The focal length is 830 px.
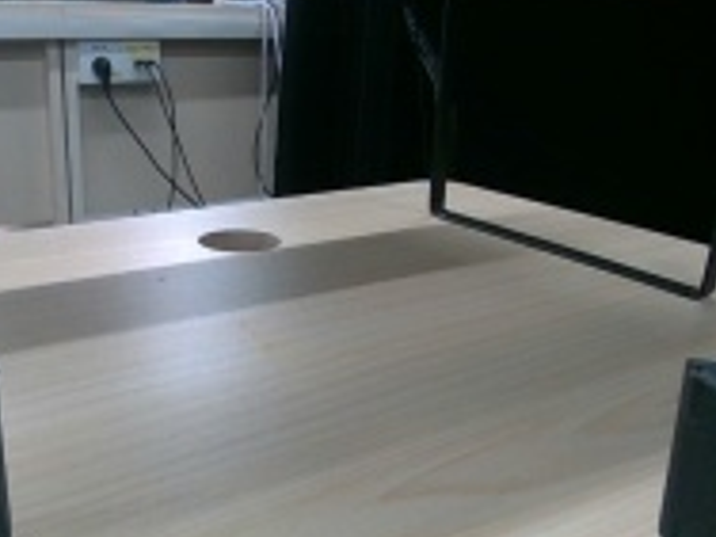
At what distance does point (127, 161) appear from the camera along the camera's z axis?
1.461 metres

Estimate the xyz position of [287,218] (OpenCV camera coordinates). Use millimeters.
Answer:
(-66, -44, 765)

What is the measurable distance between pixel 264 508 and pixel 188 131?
128.7cm

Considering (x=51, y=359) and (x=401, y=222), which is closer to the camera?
(x=51, y=359)

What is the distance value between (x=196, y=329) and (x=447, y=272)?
0.727ft

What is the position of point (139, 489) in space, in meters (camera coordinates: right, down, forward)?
(-0.087, 0.087, 0.315)

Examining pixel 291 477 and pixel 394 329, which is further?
pixel 394 329

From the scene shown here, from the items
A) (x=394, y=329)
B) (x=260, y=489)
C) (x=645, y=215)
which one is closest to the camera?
(x=260, y=489)

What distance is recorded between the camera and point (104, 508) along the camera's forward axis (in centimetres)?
29.9

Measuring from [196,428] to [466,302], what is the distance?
0.248 m

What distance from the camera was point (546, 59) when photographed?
1012 millimetres

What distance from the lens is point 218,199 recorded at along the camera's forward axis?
1.599 meters

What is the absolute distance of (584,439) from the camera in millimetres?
384

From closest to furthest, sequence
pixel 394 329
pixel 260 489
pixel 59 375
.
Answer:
pixel 260 489
pixel 59 375
pixel 394 329

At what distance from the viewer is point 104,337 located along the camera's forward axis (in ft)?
1.508

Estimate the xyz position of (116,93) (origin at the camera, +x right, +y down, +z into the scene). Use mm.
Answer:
(-415, -298, 1408)

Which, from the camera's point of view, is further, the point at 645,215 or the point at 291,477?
the point at 645,215

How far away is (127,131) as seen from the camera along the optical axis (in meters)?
1.445

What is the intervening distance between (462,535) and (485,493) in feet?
0.112

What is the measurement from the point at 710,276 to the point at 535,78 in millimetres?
497

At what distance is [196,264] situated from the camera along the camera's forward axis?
60.7cm

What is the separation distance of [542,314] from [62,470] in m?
0.333

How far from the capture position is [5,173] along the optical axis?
4.391 ft
